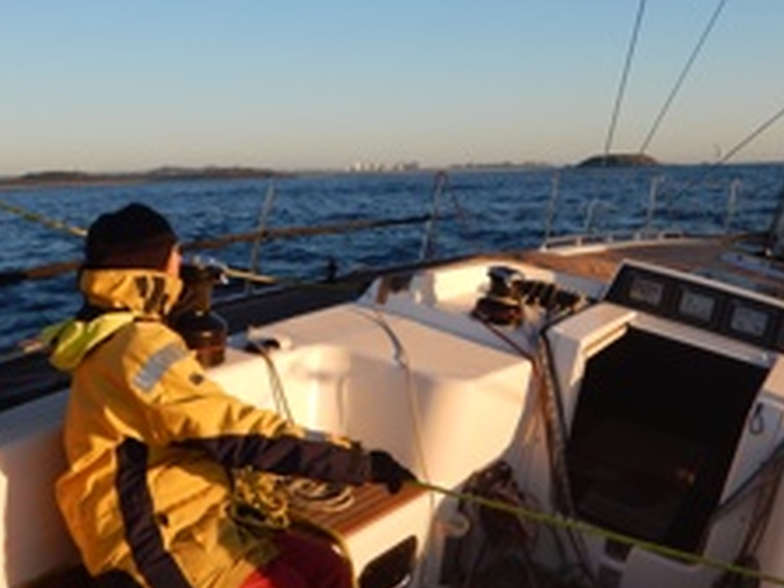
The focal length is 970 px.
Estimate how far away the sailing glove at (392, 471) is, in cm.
215.0
